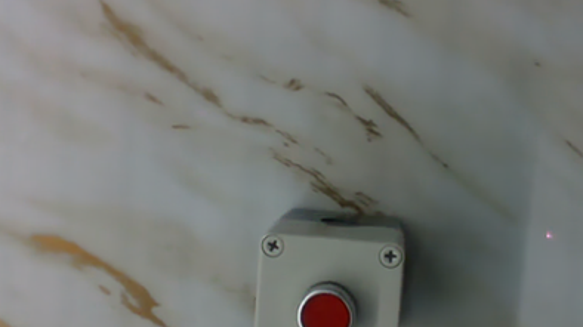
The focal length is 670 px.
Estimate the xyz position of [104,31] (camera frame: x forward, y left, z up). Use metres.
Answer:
(0.381, 0.104, 0.073)

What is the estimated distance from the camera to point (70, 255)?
39.6cm

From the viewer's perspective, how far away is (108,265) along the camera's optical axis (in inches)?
15.48

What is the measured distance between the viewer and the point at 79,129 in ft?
1.275

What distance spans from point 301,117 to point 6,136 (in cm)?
17.0

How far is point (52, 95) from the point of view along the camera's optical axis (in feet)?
1.277

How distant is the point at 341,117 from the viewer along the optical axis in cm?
36.5

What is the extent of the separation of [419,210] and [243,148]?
0.340 feet

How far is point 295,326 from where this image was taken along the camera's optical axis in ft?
0.992

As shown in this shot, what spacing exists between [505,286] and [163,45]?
230 millimetres

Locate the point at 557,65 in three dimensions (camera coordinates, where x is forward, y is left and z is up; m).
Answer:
(0.345, -0.140, 0.051)

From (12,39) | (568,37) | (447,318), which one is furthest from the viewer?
(12,39)

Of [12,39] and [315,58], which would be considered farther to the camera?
[12,39]

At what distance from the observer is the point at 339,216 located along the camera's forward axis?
0.365m

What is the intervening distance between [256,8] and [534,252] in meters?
0.201

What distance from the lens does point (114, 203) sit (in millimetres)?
389

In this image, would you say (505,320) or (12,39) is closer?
(505,320)

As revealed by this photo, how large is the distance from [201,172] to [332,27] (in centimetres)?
10.8

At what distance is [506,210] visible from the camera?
0.355 meters

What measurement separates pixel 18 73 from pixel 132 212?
0.333ft

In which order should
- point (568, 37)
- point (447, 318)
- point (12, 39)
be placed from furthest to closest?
point (12, 39) → point (447, 318) → point (568, 37)

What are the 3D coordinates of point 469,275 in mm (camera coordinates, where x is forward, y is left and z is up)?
(361, -98, -62)

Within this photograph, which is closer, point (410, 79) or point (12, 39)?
point (410, 79)
